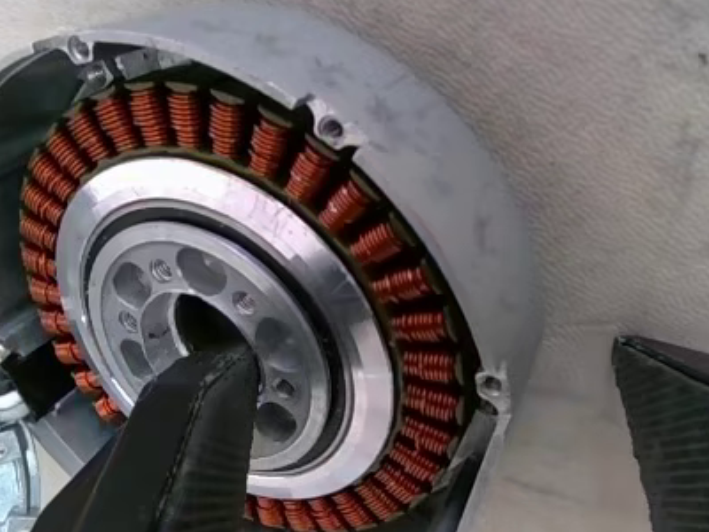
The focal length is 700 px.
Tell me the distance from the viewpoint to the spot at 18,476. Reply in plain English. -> Measured from the camera, the spot at 18,476 is 123 millimeters away.
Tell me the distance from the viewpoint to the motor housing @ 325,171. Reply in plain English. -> Measured from the camera, the motor housing @ 325,171 is 84 millimeters away.
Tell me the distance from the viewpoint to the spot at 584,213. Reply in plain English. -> Measured from the camera, the spot at 584,213 is 99 millimeters away.
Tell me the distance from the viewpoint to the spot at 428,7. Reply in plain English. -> Measured from the camera, the spot at 428,7 is 96 millimeters away.
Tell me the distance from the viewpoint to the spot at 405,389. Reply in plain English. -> Measured from the camera, the spot at 405,389 is 94 millimeters away.
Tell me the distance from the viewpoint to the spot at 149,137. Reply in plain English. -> Measured from the camera, the spot at 149,137 is 93 millimeters away.
